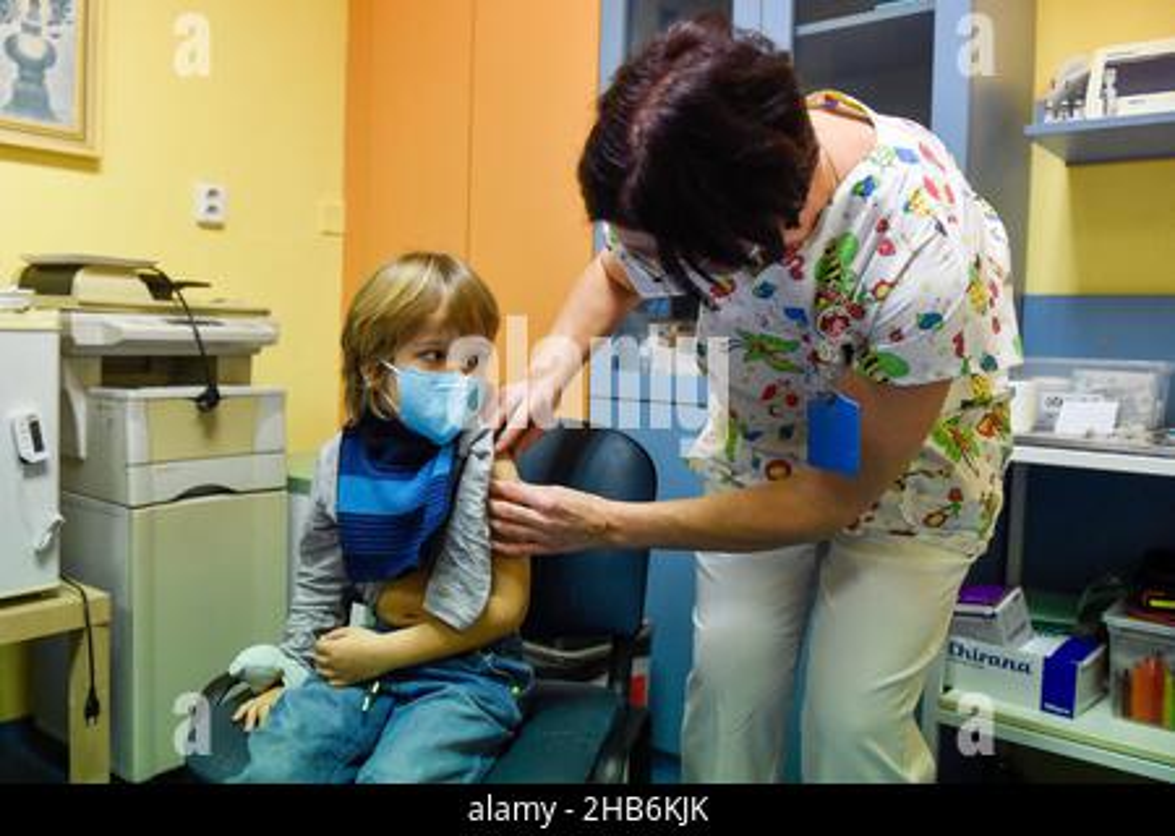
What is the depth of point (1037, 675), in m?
1.506
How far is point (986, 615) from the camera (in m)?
1.562
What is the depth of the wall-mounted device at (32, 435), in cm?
163.1
